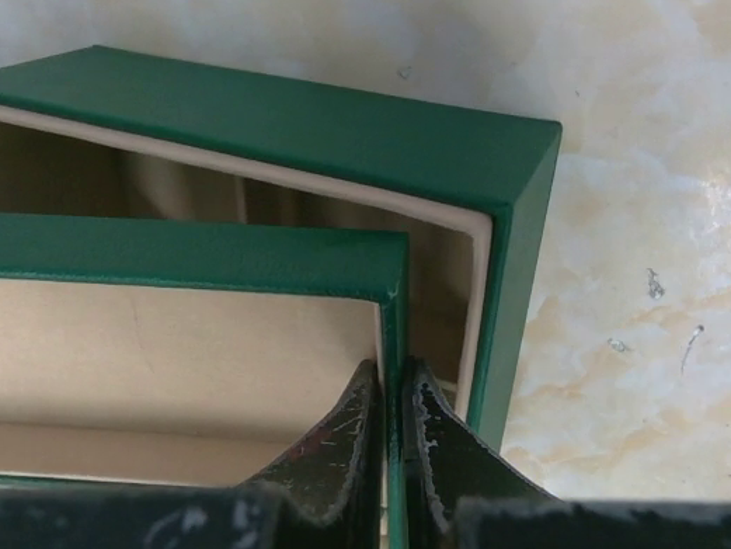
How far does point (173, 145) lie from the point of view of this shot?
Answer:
147 mm
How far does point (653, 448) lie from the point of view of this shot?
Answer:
205 mm
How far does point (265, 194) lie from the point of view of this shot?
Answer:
218 mm
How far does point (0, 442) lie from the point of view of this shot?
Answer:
167 mm
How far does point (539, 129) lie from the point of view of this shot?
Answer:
162 mm
